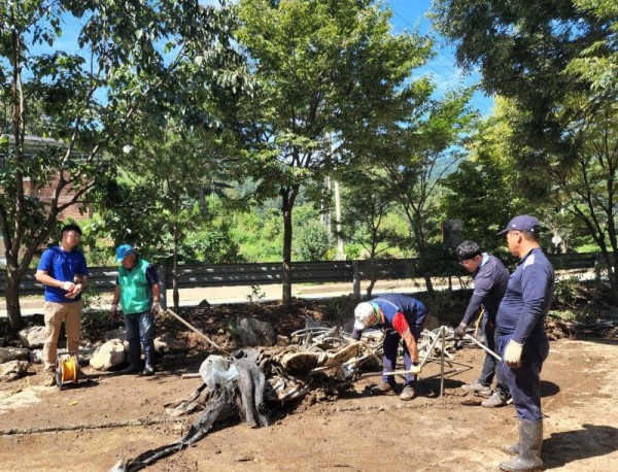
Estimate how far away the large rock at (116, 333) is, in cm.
724.6
